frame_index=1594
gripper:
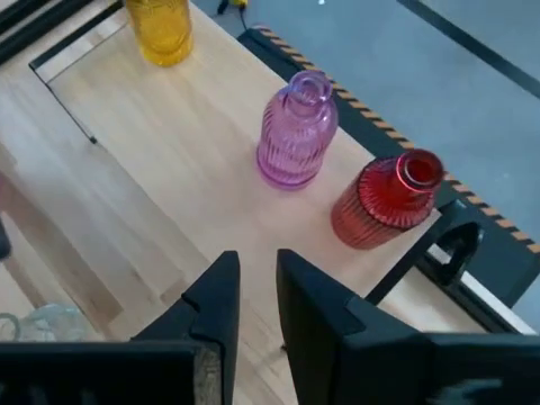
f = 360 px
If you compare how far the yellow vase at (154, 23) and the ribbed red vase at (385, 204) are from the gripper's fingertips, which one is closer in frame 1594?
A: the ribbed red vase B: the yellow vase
A
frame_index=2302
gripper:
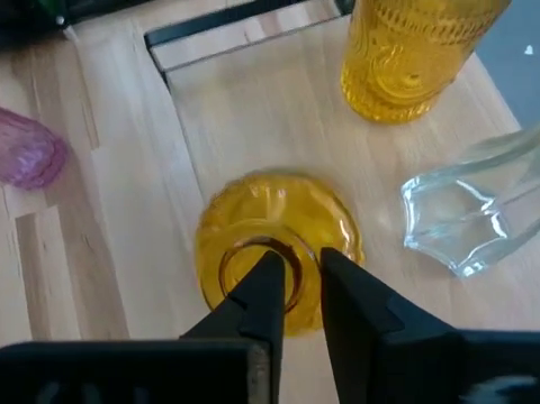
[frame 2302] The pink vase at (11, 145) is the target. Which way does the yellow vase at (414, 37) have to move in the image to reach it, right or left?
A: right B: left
B
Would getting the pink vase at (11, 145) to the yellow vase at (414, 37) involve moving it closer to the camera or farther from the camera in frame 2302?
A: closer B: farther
A
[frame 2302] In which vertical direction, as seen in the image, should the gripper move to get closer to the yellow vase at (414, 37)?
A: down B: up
B
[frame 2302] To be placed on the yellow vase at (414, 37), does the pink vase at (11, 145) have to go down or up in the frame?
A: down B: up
B
